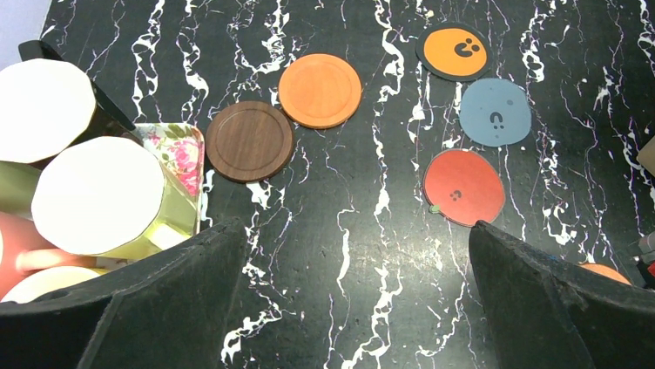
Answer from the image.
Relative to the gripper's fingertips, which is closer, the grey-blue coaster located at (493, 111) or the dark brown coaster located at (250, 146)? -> The dark brown coaster
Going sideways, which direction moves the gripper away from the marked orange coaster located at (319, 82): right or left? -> Right
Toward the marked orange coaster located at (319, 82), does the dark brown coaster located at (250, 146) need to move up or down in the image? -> Up
